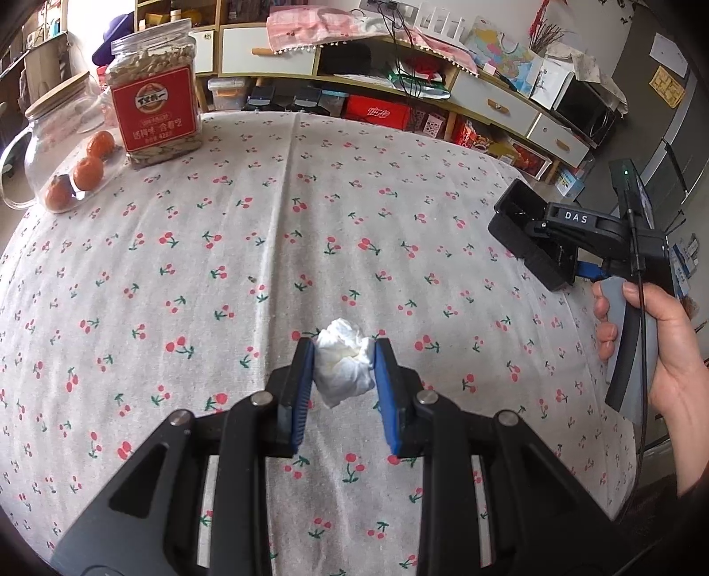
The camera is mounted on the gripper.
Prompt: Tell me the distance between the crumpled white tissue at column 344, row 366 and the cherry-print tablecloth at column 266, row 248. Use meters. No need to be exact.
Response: Approximately 0.11 m.

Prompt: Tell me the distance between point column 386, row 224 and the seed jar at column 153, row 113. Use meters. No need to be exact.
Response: Approximately 0.25 m.

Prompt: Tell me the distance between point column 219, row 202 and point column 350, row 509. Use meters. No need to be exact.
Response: Approximately 0.23 m.

